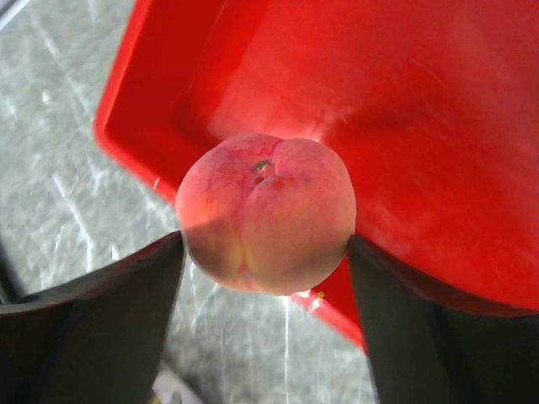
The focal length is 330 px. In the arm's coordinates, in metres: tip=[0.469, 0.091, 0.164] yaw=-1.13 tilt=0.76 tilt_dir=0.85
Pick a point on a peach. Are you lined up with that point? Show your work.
Peach: pixel (265, 215)
Where the gripper would land if it went straight down: (263, 241)
Offset right in the picture ≈ 0.009 m
Offset up in the picture ≈ 0.018 m
Picture right, in the arm's axes = (cos(yaw), sin(yaw)) = (cos(-1.13), sin(-1.13)) = (0.427, -0.904)
Picture up, in the arm's axes = (-sin(yaw), cos(yaw)) = (0.904, 0.427)
Move = offset right × picture right + offset up × picture up = 0.009 × (0.427, -0.904) + 0.018 × (0.904, 0.427) = (0.020, 0.000) m
Goal = tip + move = (0.469, 0.091) + (0.020, 0.000) = (0.489, 0.091) m
Distance to move = √(0.020² + 0.000²) = 0.02000 m
Lined up (within 0.02 m)? 0.02000 ≥ 0.02, so no
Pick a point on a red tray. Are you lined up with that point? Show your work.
Red tray: pixel (421, 126)
Where the gripper would land if it went straight down: (263, 241)
Offset right in the picture ≈ 0.068 m
Offset up in the picture ≈ 0.054 m
Picture right, in the arm's axes = (cos(yaw), sin(yaw)) = (cos(-1.13), sin(-1.13)) = (0.427, -0.904)
Picture up, in the arm's axes = (-sin(yaw), cos(yaw)) = (0.904, 0.427)
Move = offset right × picture right + offset up × picture up = 0.068 × (0.427, -0.904) + 0.054 × (0.904, 0.427) = (0.078, -0.038) m
Goal = tip + move = (0.469, 0.091) + (0.078, -0.038) = (0.547, 0.053) m
Distance to move = √(0.078² + (-0.038)²) = 0.087 m
Lined up (within 0.02 m)? 0.087 ≥ 0.02, so no
